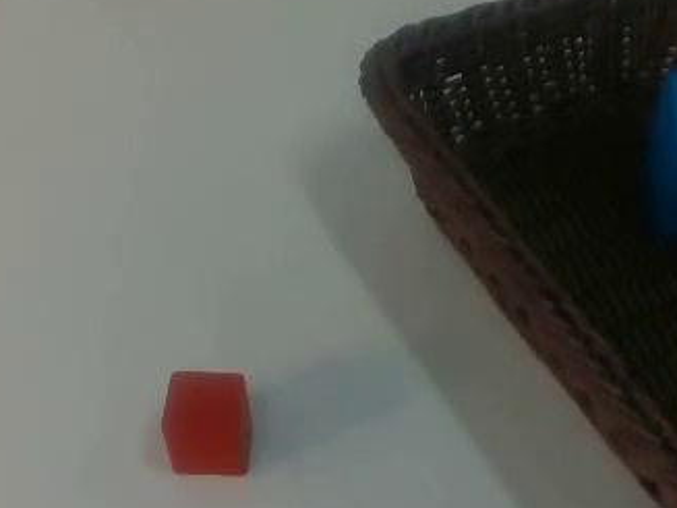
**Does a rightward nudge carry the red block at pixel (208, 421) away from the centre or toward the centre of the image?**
toward the centre

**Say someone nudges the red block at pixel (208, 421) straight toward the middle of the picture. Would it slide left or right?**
right

